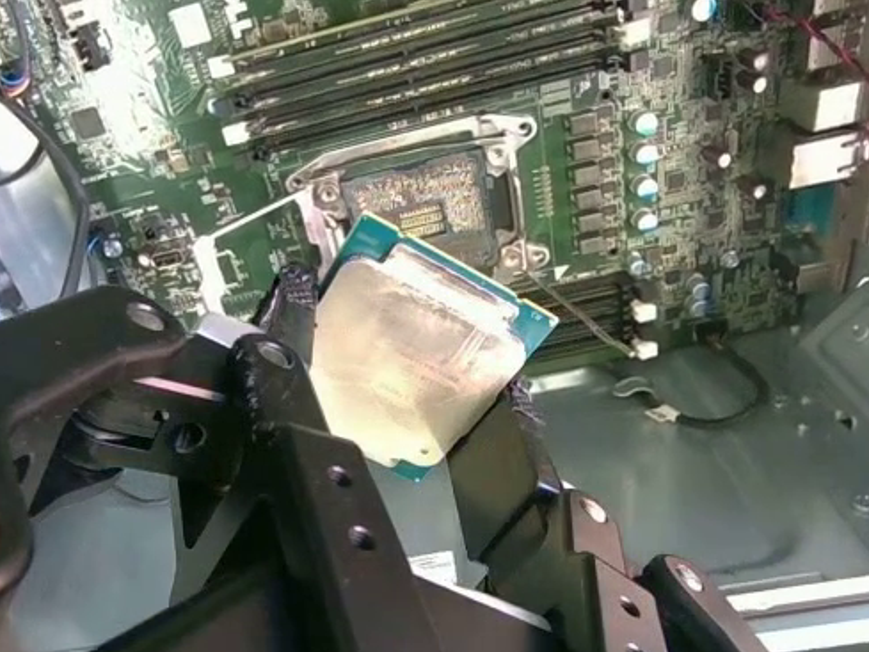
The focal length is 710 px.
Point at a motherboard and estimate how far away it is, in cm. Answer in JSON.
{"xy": [631, 151], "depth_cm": 28.0}
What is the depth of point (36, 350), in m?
0.085
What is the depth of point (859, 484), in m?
0.246
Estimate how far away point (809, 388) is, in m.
0.274
